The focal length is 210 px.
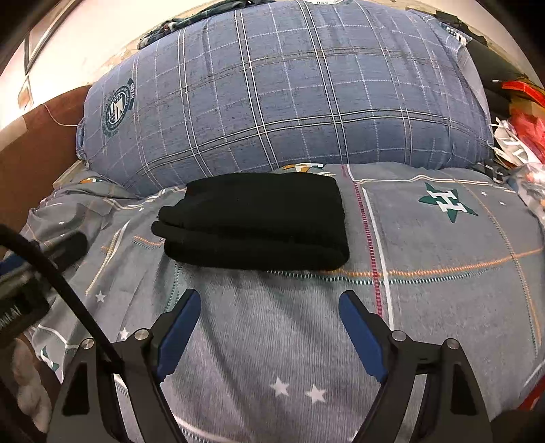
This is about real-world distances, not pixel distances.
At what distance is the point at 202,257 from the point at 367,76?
1.516 ft

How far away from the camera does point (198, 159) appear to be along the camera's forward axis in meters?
0.45

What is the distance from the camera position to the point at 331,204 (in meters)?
0.23

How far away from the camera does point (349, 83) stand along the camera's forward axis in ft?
1.08

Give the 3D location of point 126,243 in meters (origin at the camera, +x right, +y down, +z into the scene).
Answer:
(-0.259, 0.017, 0.314)

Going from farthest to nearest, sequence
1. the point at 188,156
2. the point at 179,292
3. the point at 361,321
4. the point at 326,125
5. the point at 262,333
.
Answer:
the point at 188,156 > the point at 326,125 > the point at 179,292 > the point at 262,333 > the point at 361,321

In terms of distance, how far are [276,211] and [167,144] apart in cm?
39.7

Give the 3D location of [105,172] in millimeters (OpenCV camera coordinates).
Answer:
(-515, -192, 484)

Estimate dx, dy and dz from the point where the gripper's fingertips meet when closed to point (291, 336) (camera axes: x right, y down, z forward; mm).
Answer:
(18, 55, 42)

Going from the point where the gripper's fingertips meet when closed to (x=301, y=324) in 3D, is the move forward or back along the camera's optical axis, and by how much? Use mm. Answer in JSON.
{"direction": "forward", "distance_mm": 48}

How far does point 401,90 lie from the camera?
30.6 centimetres

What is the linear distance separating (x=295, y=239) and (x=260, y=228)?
0.03 meters

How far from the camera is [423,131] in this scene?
334 mm

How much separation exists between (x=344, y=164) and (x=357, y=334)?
0.38m

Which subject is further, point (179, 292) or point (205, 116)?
point (205, 116)

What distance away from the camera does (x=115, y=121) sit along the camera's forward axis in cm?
41.8

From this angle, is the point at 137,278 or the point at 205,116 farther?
the point at 205,116

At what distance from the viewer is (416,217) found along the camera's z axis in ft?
0.76

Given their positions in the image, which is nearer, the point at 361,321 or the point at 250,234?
the point at 361,321

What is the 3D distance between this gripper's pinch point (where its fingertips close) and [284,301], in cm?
7.4

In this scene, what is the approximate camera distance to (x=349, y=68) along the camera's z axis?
0.31 metres

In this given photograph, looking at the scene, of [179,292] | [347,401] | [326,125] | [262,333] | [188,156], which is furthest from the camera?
[188,156]

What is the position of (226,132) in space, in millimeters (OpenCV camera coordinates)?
(-95, -221, 412)

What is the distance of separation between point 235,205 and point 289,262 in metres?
0.08

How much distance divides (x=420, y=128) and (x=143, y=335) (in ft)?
1.78

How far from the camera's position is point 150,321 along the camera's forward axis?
0.20m

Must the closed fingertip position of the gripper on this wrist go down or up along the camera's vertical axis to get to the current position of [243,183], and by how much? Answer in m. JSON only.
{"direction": "up", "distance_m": 0.101}
